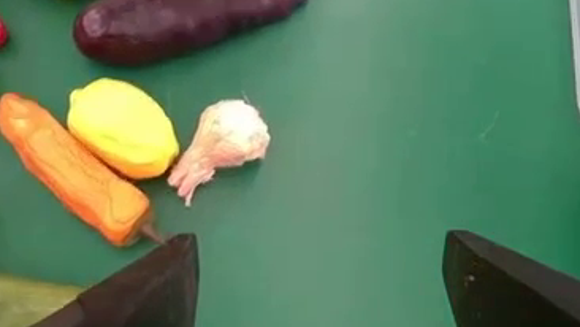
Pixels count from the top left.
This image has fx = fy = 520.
- So how far away from us is the spot at pixel (563, 8) in this picture? Use mm. Just the number.
= 440
- Tell me how much more distant the spot at pixel (542, 5) is than the spot at pixel (408, 280). Use mm. Just the number.
= 105
- Estimate the camera's range to the spot at pixel (355, 208). Use mm. Just the number.
= 345
